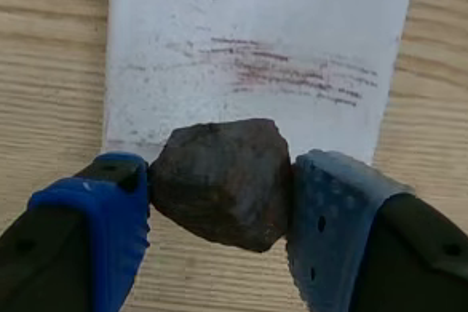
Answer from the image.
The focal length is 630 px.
Input: Quick check: width of the dark brown mineral (cm)? No need to be exact. Format: JSON
Output: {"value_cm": 3}
Input: Give me the depth of the dark brown mineral. I need it in cm. No need to be exact. Format: JSON
Output: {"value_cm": 13}
